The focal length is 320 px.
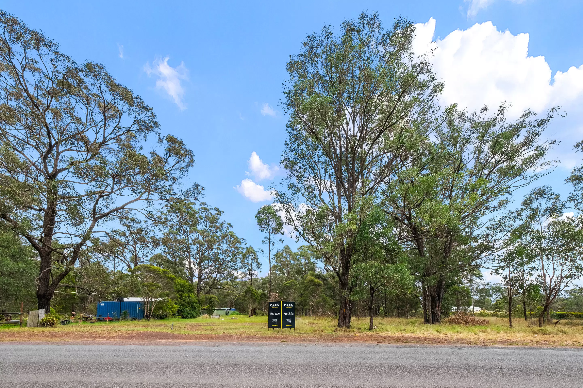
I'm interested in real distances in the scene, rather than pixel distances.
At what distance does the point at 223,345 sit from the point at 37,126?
20.0 m

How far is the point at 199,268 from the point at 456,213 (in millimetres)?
34640

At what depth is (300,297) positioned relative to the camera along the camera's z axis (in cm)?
3619

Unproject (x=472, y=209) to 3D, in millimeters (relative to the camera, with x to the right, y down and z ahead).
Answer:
(12433, 1034, 21844)

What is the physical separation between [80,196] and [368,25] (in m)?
20.8

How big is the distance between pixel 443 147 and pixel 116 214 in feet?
81.6

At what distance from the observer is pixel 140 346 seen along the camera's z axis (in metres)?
10.5

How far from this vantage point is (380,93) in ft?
59.2

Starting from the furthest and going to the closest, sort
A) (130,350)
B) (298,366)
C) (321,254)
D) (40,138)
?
(40,138), (321,254), (130,350), (298,366)

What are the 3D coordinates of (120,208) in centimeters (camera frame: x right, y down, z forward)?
(-1283, 110, 2392)

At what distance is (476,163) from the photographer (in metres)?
24.6

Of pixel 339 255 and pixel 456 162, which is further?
pixel 456 162

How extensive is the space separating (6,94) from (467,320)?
119 feet

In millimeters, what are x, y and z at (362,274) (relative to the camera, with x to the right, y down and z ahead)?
(3475, 3930, 15555)

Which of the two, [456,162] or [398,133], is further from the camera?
[456,162]

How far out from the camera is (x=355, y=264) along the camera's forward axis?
16.2 m

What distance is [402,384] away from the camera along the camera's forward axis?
234 inches

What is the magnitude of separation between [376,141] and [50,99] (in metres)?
21.6

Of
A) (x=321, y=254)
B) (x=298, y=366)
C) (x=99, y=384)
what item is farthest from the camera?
(x=321, y=254)

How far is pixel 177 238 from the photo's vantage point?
3522cm

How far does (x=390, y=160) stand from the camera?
787 inches

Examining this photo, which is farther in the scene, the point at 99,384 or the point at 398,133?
the point at 398,133

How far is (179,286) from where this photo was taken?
3170 centimetres
